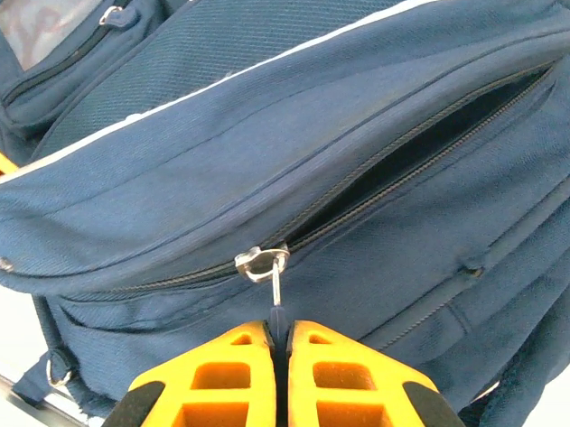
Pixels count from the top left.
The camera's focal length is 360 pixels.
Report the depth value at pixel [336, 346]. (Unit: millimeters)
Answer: Approximately 77 millimeters.
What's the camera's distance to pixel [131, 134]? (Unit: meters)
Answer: Approximately 0.113 meters.
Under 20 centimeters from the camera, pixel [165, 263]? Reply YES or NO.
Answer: YES.
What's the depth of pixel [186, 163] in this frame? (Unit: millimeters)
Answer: Approximately 111 millimeters.
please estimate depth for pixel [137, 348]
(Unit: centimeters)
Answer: Approximately 12.4 centimeters.
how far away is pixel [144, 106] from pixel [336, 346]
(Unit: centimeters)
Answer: Approximately 13.7 centimeters.
